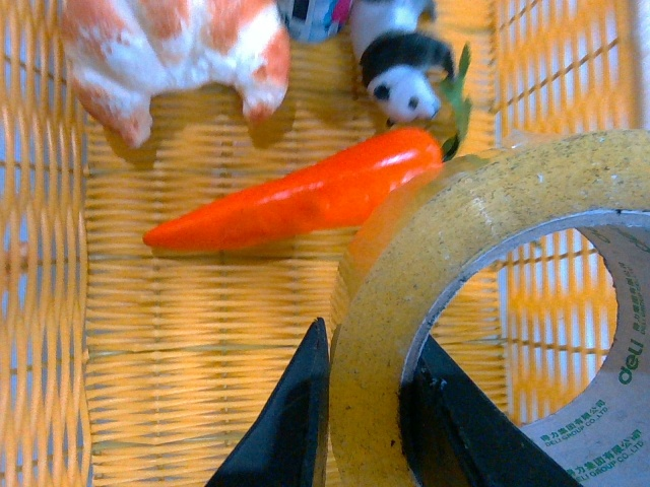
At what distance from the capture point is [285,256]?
209 millimetres

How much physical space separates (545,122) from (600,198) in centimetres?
15.7

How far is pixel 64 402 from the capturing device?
0.180 metres

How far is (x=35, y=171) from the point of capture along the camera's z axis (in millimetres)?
176

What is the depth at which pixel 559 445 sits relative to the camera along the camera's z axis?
4.79 inches

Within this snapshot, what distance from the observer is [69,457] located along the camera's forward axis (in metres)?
0.179

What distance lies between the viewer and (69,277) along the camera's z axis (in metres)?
0.187

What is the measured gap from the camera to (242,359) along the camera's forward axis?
202 millimetres

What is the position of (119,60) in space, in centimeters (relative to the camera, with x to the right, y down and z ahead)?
(-8.5, -7.8, 16.6)

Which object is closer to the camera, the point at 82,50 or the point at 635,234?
the point at 635,234

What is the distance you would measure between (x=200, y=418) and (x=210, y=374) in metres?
0.021

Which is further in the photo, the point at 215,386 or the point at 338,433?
the point at 215,386

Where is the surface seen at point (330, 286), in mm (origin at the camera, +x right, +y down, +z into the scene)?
(3, 20, 212)

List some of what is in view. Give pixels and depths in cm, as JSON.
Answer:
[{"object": "croissant toy", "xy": [173, 50], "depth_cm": 17.3}, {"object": "orange carrot toy", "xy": [295, 198], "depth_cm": 18.3}]

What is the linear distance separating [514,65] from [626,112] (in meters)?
0.067

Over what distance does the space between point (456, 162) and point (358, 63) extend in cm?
15.6

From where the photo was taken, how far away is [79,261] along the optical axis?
0.192m

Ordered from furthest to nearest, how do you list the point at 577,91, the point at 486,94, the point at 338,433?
the point at 486,94 → the point at 577,91 → the point at 338,433
